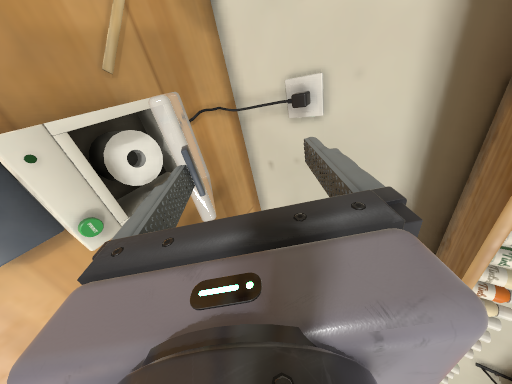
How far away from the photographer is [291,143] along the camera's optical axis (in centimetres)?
51.5

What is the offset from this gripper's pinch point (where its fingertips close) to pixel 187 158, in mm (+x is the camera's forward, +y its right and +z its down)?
(-10, -53, -3)

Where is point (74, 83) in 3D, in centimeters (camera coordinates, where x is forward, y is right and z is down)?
(26.8, -25.3, -15.1)

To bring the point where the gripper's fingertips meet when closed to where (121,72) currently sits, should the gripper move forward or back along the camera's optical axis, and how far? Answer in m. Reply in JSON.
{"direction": "forward", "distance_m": 0.127}

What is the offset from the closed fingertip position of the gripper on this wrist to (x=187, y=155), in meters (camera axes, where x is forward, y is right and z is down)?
(-0.011, -0.052, -0.005)

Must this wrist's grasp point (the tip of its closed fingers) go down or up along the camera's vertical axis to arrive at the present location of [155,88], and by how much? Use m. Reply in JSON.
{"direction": "up", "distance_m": 0.165}

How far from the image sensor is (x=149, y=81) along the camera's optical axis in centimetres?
34.7

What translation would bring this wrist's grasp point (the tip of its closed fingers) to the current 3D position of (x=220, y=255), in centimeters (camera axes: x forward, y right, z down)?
(-12.1, -0.3, 4.8)

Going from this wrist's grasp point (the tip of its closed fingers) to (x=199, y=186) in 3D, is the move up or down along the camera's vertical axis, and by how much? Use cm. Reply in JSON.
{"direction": "down", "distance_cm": 2.2}

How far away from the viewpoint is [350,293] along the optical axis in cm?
4.3

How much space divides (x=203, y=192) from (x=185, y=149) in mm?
46

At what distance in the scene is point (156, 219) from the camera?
4.68 inches

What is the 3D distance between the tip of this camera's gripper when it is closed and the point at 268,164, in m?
0.42

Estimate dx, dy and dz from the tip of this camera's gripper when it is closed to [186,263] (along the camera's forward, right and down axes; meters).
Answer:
(-0.119, -0.014, 0.051)

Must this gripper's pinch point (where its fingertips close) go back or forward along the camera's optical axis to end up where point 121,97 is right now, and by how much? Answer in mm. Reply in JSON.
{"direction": "forward", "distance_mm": 132}

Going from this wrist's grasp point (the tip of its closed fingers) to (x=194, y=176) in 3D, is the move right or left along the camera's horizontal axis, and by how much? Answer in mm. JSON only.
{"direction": "left", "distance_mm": 50}

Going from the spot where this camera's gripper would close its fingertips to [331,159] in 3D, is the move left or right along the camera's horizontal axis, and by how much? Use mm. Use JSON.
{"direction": "right", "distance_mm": 58}

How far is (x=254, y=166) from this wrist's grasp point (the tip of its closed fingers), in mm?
453
